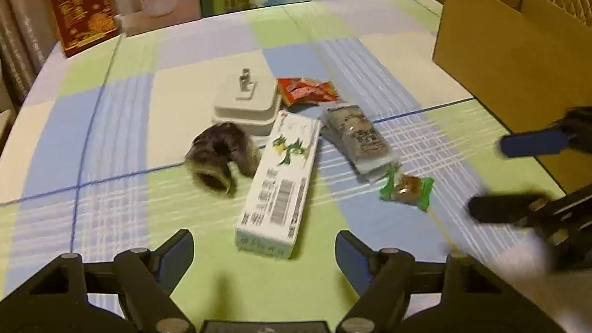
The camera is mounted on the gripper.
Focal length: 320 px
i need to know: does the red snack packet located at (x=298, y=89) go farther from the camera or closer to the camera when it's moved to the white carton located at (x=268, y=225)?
closer
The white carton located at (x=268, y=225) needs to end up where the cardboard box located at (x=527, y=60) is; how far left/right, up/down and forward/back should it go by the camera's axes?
right 269 millimeters, up 144 millimeters and forward 32 millimeters
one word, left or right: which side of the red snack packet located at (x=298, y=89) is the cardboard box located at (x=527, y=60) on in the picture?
right
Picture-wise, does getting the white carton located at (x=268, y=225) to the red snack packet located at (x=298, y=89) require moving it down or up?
up
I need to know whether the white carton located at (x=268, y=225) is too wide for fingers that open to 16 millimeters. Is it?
yes
